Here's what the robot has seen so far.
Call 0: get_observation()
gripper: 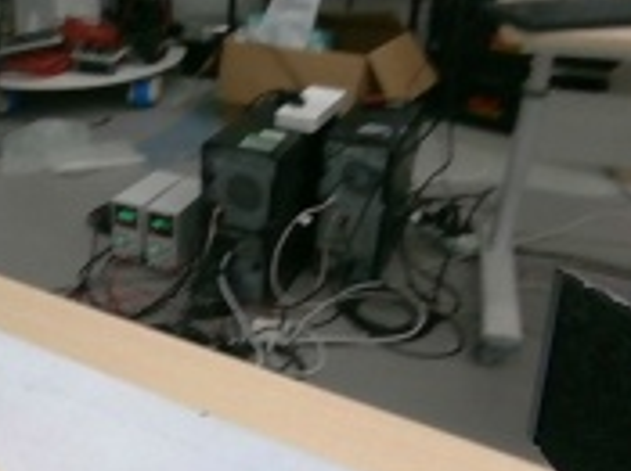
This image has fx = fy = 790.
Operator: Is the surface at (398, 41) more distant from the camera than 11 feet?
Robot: no
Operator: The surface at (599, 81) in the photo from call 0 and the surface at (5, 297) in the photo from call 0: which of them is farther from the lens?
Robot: the surface at (599, 81) in the photo from call 0
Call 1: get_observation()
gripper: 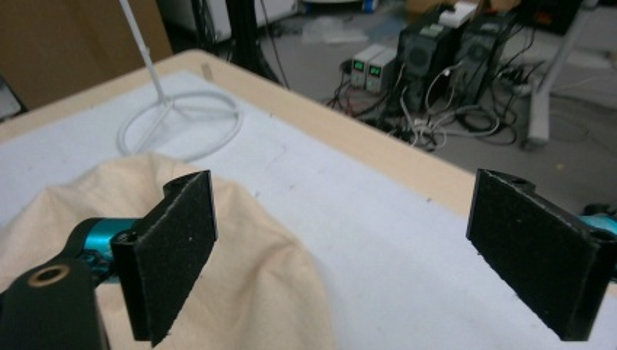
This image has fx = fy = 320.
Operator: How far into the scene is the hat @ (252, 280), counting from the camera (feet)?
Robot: 0.6 feet
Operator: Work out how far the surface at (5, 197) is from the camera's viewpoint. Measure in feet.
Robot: 1.0 feet
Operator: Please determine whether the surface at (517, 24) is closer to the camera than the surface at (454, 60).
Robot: no
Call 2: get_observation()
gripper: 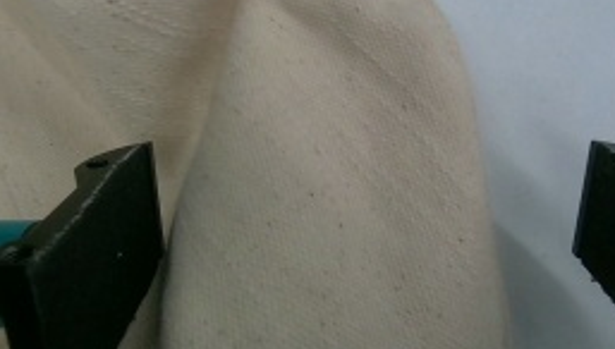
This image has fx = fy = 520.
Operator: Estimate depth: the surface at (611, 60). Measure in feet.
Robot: 0.4 feet
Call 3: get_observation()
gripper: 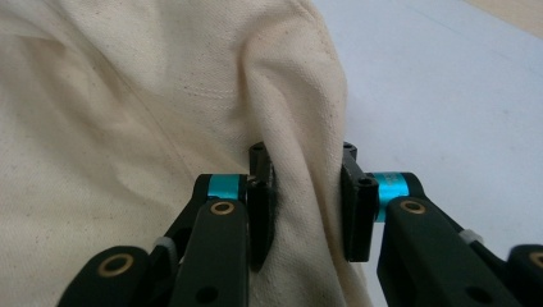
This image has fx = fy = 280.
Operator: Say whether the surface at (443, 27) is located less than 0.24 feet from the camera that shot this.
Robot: no
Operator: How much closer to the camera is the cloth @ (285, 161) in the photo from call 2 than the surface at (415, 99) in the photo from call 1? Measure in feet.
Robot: 4.5 feet
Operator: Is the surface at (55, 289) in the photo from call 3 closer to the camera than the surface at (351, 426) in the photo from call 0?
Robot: yes
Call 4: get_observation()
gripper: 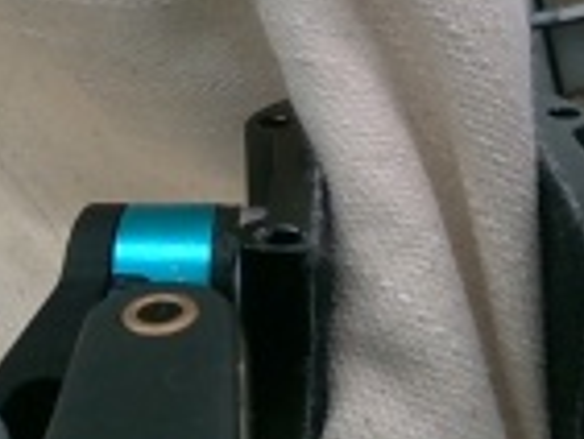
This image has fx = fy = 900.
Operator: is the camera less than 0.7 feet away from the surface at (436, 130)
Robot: yes
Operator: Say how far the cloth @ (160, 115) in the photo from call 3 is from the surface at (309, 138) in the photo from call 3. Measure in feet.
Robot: 0.2 feet
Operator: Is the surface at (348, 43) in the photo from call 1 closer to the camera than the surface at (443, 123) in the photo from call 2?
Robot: no
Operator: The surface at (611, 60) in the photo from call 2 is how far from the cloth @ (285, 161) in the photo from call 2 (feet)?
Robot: 0.3 feet
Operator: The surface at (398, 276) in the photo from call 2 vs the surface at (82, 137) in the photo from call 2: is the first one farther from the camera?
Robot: no
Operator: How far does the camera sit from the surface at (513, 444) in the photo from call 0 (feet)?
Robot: 4.7 feet
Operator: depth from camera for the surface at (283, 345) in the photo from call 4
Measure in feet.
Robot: 0.3 feet
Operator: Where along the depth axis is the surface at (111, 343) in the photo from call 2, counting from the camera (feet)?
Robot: 0.3 feet
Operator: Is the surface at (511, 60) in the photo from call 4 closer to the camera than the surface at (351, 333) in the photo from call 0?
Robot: yes
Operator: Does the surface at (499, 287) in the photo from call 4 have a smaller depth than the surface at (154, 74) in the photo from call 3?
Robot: yes
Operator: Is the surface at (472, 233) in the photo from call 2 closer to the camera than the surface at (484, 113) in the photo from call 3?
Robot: yes
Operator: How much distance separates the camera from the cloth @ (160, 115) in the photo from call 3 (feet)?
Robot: 0.4 feet
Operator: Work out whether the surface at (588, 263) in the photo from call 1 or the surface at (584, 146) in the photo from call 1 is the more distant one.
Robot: the surface at (584, 146) in the photo from call 1
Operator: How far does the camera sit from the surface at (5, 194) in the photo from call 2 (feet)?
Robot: 0.3 feet
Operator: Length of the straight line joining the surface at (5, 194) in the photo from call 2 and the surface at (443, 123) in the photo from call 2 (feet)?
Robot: 0.3 feet
